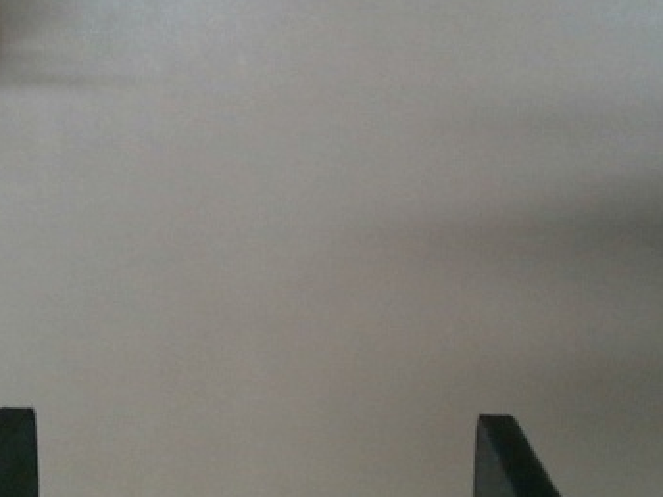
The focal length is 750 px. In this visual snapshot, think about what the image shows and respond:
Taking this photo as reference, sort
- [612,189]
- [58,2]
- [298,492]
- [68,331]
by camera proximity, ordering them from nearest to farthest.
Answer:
1. [58,2]
2. [612,189]
3. [68,331]
4. [298,492]

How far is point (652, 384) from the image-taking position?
0.660 m

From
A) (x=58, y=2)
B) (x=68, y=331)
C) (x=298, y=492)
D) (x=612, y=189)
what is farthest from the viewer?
(x=298, y=492)

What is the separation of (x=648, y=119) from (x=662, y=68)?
0.042 m

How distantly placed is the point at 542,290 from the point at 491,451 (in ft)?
1.689

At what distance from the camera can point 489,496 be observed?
0.486 ft

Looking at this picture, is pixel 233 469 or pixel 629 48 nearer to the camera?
pixel 629 48

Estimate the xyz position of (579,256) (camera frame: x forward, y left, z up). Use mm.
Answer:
(627, -205, -5)

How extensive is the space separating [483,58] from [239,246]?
0.824 ft

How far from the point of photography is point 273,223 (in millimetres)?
621

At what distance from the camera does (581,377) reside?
2.161 feet

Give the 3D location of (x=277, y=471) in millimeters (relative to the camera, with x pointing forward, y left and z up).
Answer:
(689, 49, -199)

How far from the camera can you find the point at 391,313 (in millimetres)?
644

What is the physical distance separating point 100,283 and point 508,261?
34.5 cm

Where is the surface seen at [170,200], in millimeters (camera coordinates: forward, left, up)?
(616, 135, 41)

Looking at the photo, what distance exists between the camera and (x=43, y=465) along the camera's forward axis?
691 mm

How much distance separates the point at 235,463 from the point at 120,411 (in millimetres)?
113

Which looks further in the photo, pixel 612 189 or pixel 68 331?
pixel 68 331

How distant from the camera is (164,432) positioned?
679 mm

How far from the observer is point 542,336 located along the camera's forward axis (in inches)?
25.52

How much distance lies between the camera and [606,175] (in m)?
0.607

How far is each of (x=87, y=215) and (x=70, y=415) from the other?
0.615ft
